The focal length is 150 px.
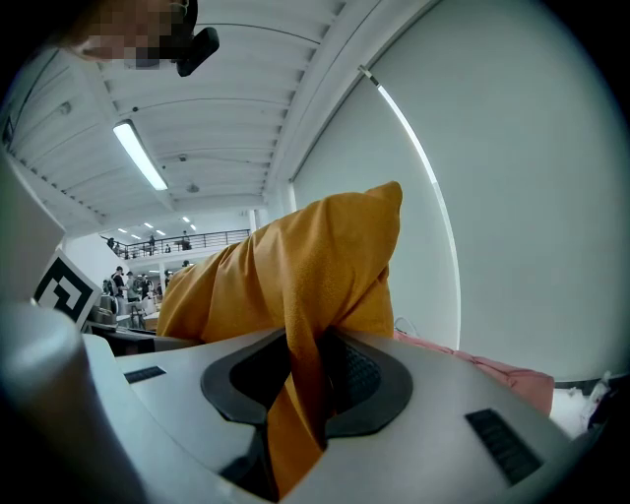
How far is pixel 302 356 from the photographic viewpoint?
3.21 inches

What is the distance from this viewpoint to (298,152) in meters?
1.543

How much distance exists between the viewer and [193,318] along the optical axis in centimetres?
12.5

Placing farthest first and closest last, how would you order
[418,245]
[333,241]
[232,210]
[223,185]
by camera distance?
[232,210], [223,185], [418,245], [333,241]

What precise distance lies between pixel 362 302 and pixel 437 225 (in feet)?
2.707

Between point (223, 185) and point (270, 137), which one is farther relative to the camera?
point (223, 185)

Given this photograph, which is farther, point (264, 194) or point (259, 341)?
point (264, 194)

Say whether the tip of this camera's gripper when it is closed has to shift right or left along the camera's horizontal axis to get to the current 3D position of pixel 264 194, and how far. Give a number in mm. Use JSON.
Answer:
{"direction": "left", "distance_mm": 958}

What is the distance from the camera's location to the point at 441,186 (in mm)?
550

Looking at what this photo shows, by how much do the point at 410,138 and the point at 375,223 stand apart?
95.4cm

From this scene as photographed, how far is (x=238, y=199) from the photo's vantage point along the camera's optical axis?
2508 millimetres

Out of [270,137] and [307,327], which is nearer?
[307,327]

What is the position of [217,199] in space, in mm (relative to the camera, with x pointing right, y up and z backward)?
(-1785, 984, -2323)

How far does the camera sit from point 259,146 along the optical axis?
156.8 centimetres

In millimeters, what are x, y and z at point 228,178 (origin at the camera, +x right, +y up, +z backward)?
(-1367, 1182, -2008)

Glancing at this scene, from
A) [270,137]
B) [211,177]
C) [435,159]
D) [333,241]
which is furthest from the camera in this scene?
[211,177]

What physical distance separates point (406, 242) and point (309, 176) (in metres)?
1.307

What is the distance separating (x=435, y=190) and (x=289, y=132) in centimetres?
153.0

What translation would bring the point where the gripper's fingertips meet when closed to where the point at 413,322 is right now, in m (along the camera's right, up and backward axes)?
(0.649, -0.397, -0.714)

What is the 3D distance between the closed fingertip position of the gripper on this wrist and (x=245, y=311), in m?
0.053

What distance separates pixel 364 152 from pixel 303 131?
80.5 centimetres

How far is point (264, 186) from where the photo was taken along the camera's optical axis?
98.07 inches

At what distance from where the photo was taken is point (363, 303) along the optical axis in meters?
0.098

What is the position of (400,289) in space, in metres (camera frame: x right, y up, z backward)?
(0.559, -0.240, -0.894)

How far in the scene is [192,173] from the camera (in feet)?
5.199

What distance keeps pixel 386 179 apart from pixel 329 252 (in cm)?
98.8

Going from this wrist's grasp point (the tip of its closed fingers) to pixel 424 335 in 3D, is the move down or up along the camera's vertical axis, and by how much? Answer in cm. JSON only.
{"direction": "down", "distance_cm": 47.1}
